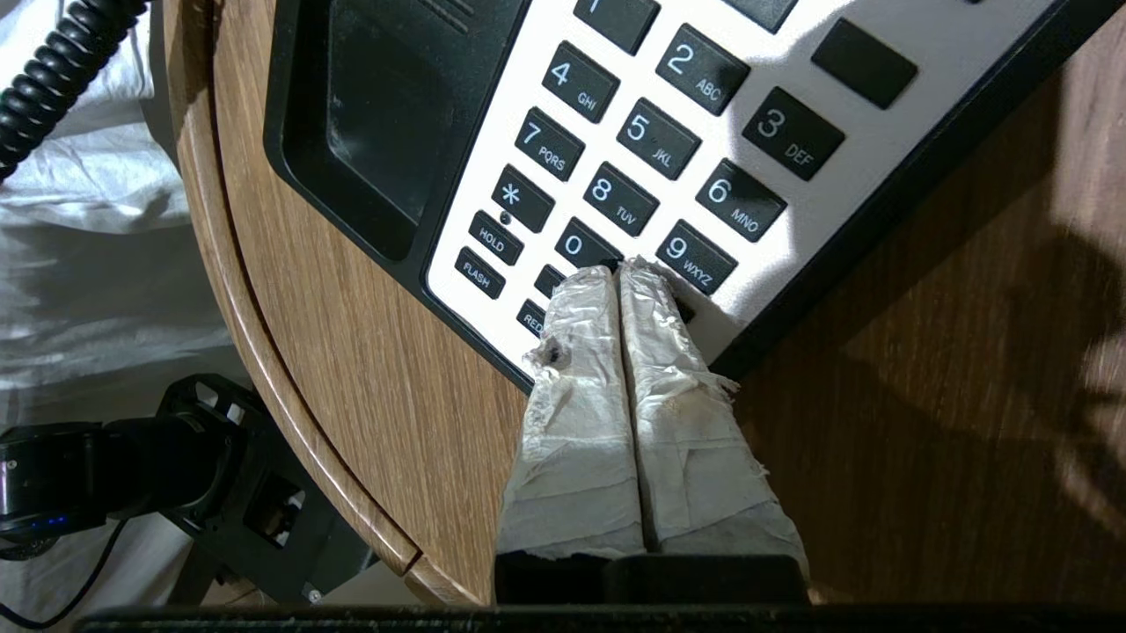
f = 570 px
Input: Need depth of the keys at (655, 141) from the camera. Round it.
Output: 11 centimeters.
